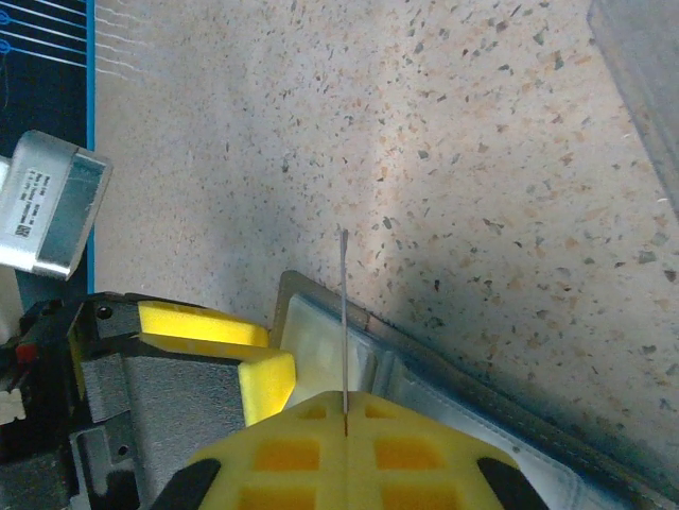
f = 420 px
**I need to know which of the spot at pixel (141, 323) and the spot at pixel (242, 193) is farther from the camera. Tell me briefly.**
The spot at pixel (242, 193) lies farther out.

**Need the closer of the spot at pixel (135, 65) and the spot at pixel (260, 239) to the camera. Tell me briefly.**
The spot at pixel (260, 239) is nearer.

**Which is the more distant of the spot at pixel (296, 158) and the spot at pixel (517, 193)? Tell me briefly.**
The spot at pixel (296, 158) lies farther out.

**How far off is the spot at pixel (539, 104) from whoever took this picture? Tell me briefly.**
The depth is 10.6 cm.

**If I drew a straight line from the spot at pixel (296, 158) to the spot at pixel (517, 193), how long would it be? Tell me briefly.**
It's about 10.7 cm.

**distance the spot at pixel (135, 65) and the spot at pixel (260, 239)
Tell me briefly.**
29.0 cm or so.

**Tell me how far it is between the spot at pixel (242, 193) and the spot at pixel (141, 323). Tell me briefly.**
It's about 8.6 cm.

